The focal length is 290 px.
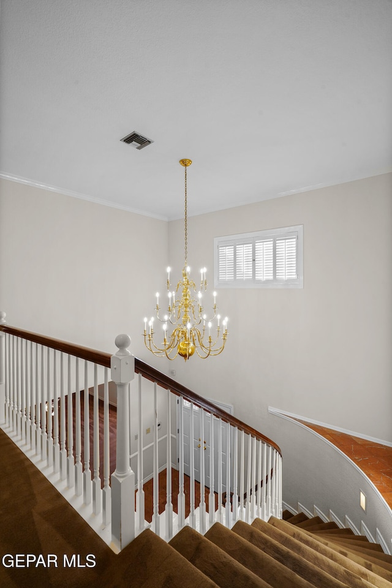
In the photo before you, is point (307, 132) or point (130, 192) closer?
point (307, 132)

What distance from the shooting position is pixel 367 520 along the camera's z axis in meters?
2.93

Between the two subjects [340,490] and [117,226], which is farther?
[117,226]

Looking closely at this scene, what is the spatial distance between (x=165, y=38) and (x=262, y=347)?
12.7 feet

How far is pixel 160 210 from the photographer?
518cm

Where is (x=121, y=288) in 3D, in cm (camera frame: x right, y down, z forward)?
(-127, -10, 494)

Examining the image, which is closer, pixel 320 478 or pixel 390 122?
pixel 390 122

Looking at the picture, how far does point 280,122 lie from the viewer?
2463mm

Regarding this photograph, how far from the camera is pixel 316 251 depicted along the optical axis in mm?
3934

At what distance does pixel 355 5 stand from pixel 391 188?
7.71 ft

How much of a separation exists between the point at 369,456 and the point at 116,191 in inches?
183

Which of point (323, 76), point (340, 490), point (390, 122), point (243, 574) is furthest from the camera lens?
point (340, 490)

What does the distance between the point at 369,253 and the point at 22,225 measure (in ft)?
14.2

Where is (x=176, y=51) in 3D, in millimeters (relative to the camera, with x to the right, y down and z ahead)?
(-118, -1480, 1766)

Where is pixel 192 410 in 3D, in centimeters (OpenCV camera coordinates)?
(-3, 82, 205)

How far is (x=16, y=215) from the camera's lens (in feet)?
11.9

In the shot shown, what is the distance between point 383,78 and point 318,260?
223cm

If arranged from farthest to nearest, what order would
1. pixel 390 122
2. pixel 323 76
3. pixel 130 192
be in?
1. pixel 130 192
2. pixel 390 122
3. pixel 323 76

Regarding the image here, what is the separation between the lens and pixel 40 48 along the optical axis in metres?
1.77

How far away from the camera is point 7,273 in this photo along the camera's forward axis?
11.6 feet

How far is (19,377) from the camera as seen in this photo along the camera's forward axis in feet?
8.21

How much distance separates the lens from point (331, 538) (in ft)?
8.42

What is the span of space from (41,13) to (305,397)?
4.58m
